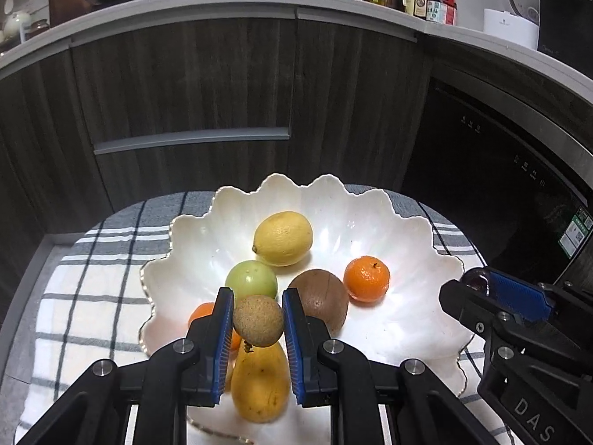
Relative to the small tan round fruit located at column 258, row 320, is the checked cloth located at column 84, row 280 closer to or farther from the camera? farther
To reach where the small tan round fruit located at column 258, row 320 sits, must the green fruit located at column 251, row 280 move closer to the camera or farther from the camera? closer
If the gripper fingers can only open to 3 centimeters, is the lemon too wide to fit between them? yes
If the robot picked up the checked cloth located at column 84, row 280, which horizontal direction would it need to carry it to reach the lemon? right
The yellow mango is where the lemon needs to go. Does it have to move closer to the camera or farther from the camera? closer
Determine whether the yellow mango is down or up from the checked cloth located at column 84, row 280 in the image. down
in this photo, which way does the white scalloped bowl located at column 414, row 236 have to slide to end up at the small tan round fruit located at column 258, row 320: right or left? left
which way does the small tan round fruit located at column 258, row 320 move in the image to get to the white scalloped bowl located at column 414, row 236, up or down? up
